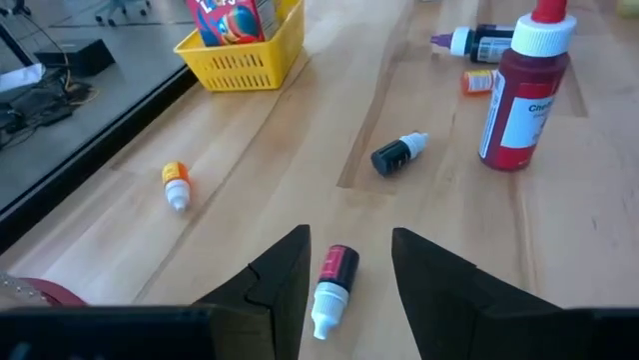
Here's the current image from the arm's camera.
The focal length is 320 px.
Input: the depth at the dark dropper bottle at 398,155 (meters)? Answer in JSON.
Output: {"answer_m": 0.226}
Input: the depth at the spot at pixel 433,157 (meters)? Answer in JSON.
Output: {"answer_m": 0.228}
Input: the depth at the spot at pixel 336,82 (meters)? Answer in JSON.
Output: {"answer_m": 0.312}
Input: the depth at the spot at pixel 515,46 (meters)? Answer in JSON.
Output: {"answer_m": 0.181}
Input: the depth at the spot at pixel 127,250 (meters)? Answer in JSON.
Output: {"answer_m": 0.219}
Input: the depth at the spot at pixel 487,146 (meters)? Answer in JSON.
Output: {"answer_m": 0.219}
